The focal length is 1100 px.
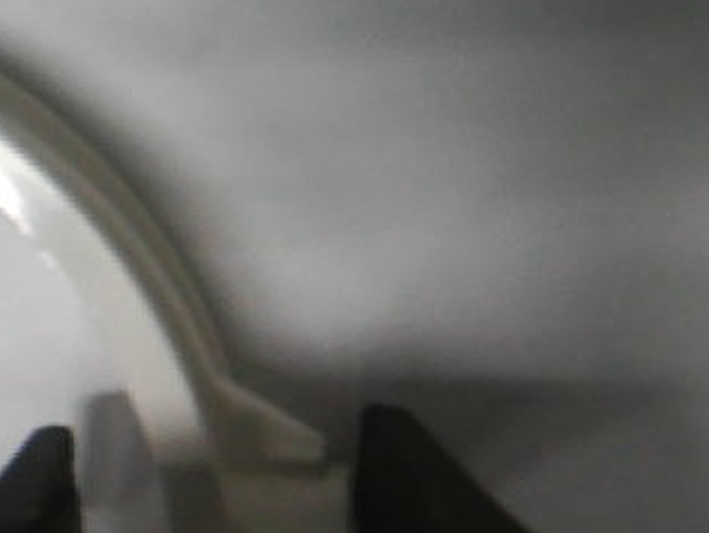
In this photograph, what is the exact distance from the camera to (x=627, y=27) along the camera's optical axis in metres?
0.11

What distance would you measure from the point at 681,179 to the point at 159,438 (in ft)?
0.19

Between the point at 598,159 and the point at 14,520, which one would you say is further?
the point at 598,159

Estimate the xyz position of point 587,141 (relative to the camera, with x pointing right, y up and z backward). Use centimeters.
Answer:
(2.3, 1.3, -11.5)

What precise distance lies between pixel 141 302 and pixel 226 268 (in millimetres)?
21

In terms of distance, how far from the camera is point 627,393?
0.396 feet

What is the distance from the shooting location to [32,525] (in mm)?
90

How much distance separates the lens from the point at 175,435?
0.331 ft

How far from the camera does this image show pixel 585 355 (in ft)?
0.39

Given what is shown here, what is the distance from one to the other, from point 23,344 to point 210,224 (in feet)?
0.08

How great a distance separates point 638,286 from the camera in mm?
118

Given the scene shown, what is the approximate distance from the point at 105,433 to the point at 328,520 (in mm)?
30

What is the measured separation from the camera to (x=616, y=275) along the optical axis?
0.12 meters

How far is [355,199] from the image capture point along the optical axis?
0.382ft

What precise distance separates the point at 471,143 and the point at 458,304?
0.02 metres

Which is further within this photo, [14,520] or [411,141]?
[411,141]

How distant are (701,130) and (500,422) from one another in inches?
1.43

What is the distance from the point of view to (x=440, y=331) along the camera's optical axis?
11.9 cm

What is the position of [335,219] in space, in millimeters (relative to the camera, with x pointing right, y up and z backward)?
(-2, 5, -117)

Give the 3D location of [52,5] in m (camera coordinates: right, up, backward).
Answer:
(-0.032, 0.027, -0.112)
